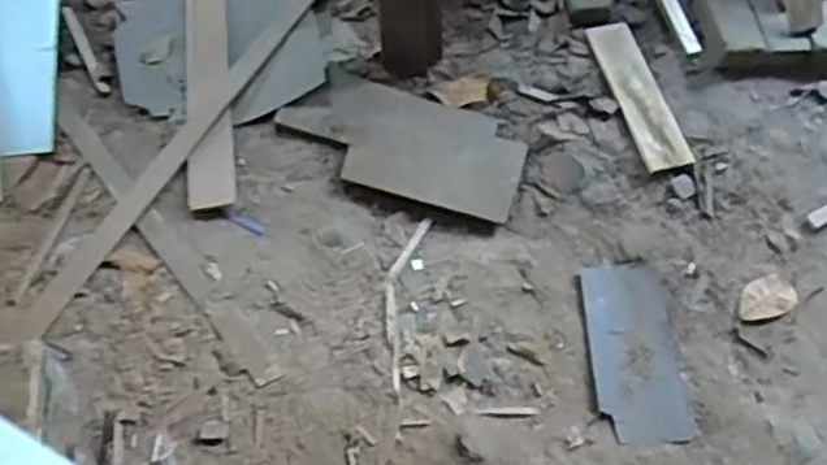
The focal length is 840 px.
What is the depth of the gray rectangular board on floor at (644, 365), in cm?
166.3
